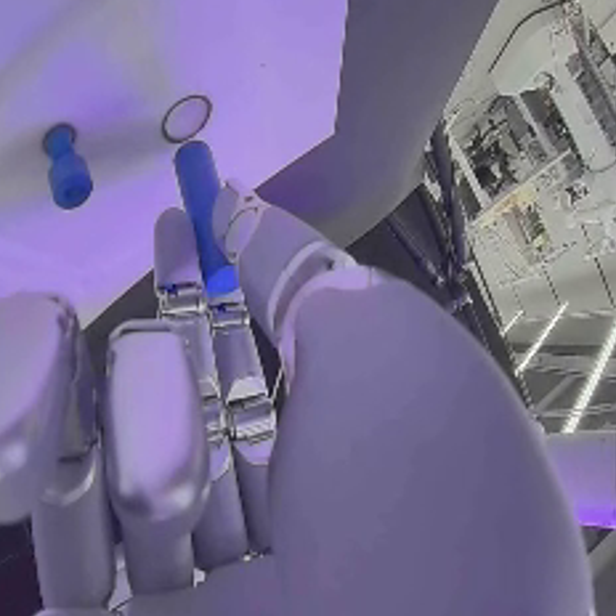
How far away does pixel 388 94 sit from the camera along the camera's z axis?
0.243 m

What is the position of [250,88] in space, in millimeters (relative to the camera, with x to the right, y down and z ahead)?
(-26, -80, 152)

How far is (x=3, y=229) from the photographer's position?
10.9cm

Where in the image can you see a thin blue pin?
[197,221]

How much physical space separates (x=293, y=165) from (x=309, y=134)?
28 mm

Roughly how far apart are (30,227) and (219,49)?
94mm

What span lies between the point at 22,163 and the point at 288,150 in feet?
0.513

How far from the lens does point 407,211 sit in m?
0.699

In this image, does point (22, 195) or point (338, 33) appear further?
point (338, 33)

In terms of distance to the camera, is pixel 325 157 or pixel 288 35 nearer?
pixel 288 35

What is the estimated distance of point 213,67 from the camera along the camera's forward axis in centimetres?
12.6

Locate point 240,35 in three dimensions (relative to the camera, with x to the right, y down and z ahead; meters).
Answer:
(-0.026, -0.084, 0.122)

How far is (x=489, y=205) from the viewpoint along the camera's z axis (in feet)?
8.905

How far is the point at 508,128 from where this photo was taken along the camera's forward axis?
2798 mm

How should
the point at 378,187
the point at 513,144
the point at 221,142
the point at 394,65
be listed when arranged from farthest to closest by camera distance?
the point at 513,144 → the point at 378,187 → the point at 394,65 → the point at 221,142

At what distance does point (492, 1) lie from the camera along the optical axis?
0.656ft

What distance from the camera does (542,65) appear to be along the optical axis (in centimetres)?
196.4
